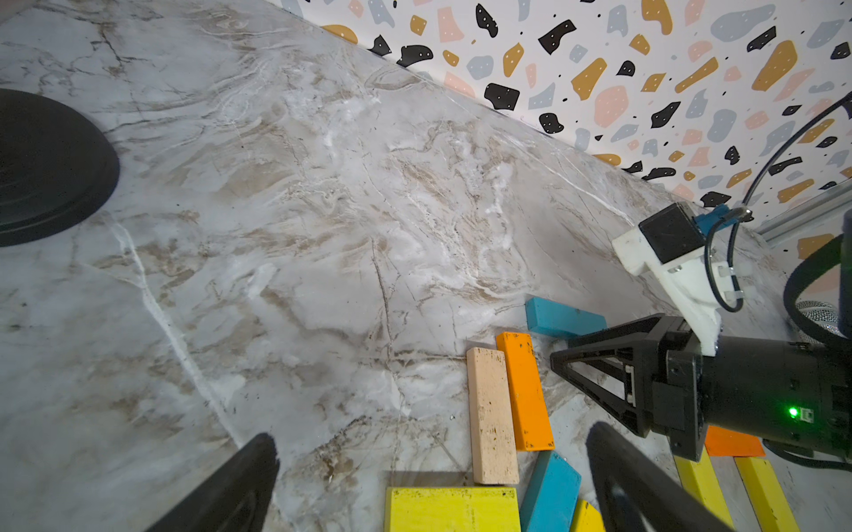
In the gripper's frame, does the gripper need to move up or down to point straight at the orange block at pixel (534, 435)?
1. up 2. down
2. down
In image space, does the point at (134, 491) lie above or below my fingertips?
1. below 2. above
1. below
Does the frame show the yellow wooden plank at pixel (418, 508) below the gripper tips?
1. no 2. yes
2. yes
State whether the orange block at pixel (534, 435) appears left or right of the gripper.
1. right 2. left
1. right
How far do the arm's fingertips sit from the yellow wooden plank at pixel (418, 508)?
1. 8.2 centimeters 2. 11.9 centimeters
2. 11.9 centimeters
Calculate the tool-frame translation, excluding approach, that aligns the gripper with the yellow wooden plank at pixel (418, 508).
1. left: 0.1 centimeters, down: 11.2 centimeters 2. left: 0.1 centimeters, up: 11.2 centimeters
1. left: 0.1 centimeters, down: 11.2 centimeters
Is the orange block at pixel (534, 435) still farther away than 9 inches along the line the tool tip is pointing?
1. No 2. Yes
1. No
